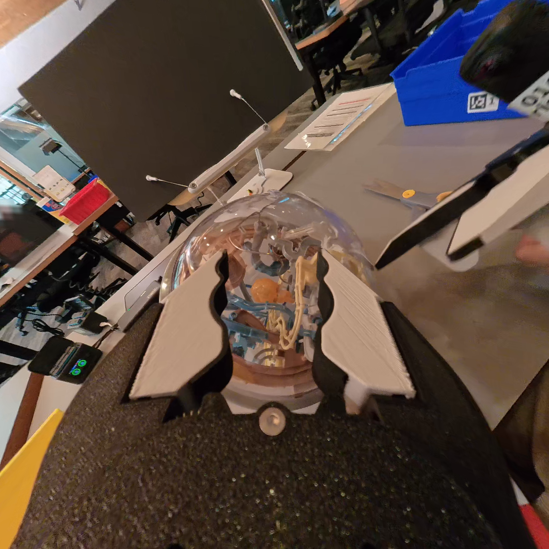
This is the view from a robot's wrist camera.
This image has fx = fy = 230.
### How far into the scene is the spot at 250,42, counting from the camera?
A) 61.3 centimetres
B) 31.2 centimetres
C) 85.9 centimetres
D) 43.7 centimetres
D)

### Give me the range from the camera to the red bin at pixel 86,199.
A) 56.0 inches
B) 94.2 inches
A)

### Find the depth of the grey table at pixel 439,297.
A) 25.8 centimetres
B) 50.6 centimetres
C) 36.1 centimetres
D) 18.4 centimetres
A)

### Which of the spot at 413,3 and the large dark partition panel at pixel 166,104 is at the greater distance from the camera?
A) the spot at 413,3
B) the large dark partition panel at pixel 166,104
A)

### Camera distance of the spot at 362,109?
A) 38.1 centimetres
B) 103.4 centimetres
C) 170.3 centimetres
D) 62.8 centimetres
D)

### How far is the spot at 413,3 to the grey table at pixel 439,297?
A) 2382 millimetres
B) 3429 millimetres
A)

